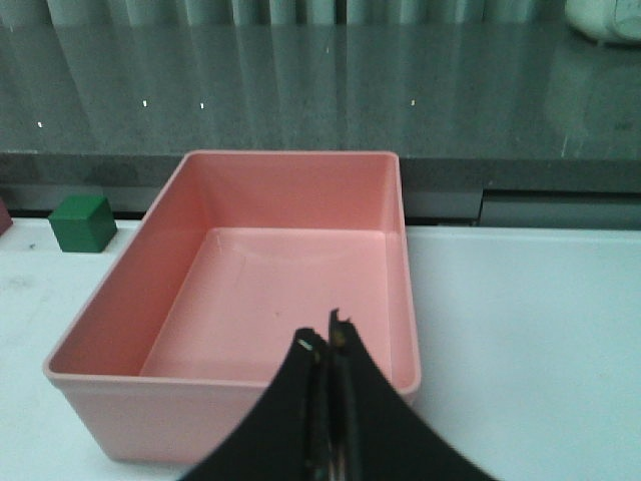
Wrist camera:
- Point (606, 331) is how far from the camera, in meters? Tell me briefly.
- The camera sees point (606, 331) at a depth of 0.462m.
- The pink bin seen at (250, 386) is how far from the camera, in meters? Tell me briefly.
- The camera sees the pink bin seen at (250, 386) at a depth of 0.300m.
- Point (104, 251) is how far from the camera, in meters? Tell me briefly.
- The camera sees point (104, 251) at a depth of 0.593m.
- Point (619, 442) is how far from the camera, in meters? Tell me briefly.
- The camera sees point (619, 442) at a depth of 0.369m.
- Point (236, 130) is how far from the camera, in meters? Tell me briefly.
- The camera sees point (236, 130) at a depth of 0.641m.
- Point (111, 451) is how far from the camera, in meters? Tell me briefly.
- The camera sees point (111, 451) at a depth of 0.363m.
